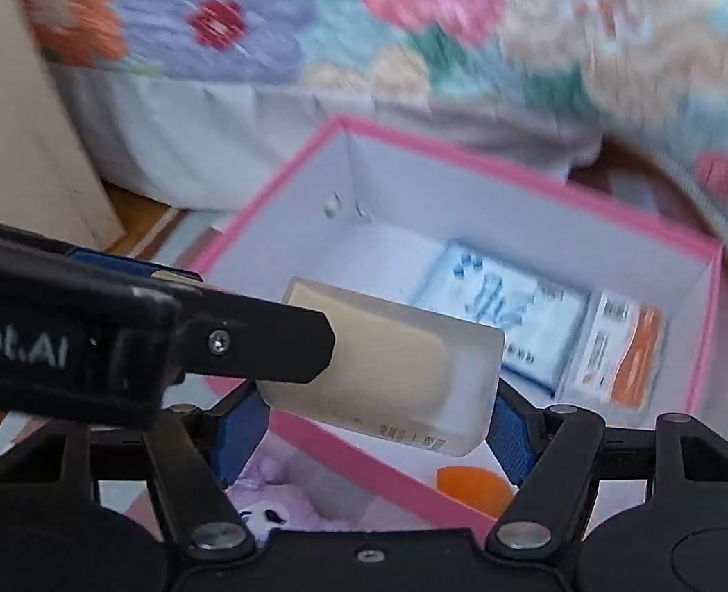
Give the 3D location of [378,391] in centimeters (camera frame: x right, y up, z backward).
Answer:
(0.3, -2.3, -12.6)

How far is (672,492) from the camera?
2.39 inches

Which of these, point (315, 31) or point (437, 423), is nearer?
point (437, 423)

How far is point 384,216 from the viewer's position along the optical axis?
15.12 inches

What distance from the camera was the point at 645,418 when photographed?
264 millimetres

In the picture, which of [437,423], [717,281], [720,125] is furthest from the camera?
[717,281]

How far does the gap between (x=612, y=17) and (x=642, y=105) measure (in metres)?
0.053

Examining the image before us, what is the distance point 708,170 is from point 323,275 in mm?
262

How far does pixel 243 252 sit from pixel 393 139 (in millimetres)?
117

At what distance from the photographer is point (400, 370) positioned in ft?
0.417

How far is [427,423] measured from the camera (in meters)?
0.120

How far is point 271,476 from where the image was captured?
0.913ft

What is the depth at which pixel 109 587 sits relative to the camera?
0.047m

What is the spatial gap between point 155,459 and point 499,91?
0.295 metres

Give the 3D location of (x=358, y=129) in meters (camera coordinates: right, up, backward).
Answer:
(-0.004, 0.107, -0.324)

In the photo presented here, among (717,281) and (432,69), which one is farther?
(432,69)

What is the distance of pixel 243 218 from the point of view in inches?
11.40

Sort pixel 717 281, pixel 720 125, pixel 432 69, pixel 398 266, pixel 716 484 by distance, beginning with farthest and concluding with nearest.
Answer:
pixel 398 266, pixel 432 69, pixel 717 281, pixel 720 125, pixel 716 484

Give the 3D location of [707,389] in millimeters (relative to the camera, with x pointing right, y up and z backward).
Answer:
(218, -63, -275)

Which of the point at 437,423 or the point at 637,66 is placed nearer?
the point at 437,423

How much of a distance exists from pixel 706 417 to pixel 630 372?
7.1 centimetres

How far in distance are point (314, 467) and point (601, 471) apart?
0.244m

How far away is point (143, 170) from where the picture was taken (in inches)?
16.26
